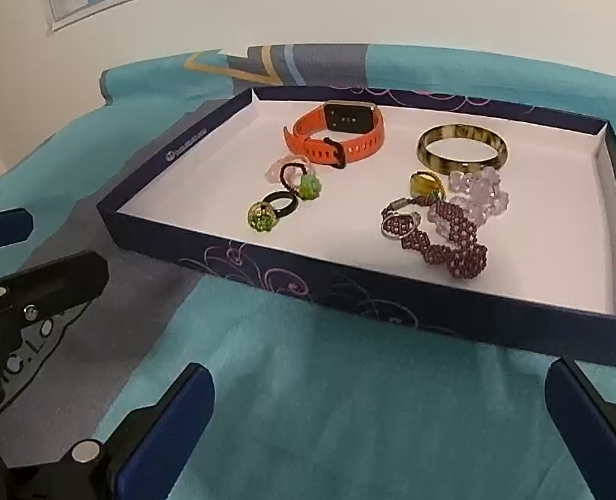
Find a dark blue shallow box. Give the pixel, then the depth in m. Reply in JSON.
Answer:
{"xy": [375, 288], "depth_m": 0.160}

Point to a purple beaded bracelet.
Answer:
(449, 241)

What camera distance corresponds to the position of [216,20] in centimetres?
42.9

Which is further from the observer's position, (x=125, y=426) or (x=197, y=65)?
(x=197, y=65)

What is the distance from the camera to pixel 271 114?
35.2 centimetres

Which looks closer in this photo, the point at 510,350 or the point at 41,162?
the point at 510,350

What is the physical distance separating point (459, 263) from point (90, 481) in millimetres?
172

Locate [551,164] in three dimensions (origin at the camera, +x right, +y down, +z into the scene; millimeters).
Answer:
(163, -60, 239)

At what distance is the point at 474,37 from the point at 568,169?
6.42 inches

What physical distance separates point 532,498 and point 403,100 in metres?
0.275

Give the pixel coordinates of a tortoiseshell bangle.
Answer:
[462,151]

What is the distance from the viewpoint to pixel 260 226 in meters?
0.235

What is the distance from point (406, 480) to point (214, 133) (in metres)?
0.287

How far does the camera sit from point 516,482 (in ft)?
0.360

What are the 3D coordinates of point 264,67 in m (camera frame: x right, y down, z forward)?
(-0.053, -0.198, 0.416)

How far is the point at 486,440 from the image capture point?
0.409ft

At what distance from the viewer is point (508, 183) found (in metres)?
0.230

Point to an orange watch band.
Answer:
[339, 135]

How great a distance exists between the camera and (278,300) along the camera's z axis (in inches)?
7.68

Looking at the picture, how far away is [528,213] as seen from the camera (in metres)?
0.207

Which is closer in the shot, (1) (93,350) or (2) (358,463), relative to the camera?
(2) (358,463)
